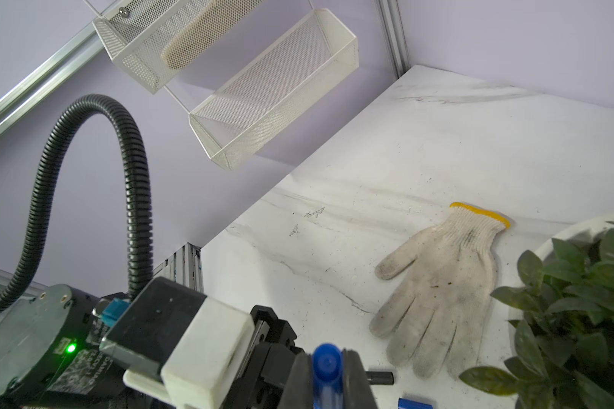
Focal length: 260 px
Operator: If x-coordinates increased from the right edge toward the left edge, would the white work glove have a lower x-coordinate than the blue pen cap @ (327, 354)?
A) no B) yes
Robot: B)
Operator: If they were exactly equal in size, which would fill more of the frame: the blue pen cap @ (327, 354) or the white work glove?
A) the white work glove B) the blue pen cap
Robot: B)
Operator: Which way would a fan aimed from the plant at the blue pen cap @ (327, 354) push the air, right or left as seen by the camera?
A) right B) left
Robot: B)
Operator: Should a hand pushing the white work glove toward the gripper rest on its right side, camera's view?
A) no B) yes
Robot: B)
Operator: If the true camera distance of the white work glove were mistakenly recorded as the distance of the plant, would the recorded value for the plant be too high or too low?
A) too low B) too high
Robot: B)
